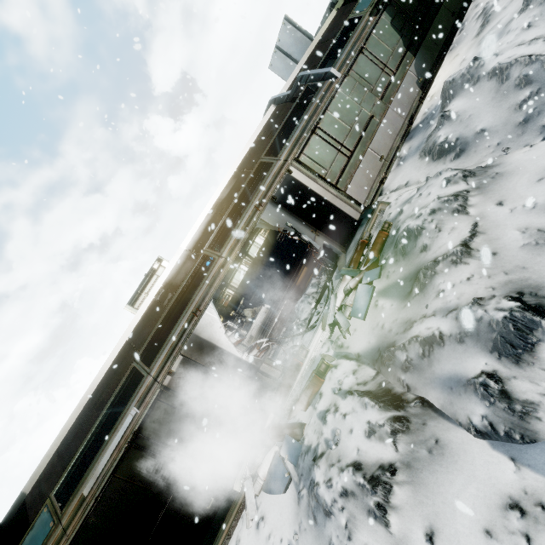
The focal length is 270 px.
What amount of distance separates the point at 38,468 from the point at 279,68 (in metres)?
23.1

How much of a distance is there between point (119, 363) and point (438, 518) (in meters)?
8.67

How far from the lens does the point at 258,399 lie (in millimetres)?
7270

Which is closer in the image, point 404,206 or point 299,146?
point 404,206

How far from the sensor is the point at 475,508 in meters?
2.93

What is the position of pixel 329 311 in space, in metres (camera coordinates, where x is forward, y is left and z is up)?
(6.78, -1.41, -0.96)

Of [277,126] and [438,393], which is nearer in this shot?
[438,393]

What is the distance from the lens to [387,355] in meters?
4.64

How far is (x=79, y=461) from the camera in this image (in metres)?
10.5

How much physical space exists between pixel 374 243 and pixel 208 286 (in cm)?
449

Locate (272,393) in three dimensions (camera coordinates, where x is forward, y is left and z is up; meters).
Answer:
(7.00, 0.01, -3.12)

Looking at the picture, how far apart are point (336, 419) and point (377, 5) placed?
1357cm

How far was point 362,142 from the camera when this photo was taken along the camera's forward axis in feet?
28.7

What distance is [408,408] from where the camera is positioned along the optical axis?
13.0 ft

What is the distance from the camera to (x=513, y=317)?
10.8ft

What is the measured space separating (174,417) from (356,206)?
7.77 metres

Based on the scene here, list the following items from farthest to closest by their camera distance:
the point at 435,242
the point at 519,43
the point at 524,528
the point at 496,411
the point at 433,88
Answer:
the point at 433,88 > the point at 519,43 > the point at 435,242 > the point at 496,411 > the point at 524,528

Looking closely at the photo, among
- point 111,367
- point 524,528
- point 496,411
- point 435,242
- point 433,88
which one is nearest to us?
point 524,528

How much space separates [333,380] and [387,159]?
7.26 metres

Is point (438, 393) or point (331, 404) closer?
point (438, 393)

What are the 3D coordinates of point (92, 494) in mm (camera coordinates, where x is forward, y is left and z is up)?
(6207, 4102, -5053)

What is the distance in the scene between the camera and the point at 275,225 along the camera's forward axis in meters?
6.95

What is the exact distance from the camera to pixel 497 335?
3383mm
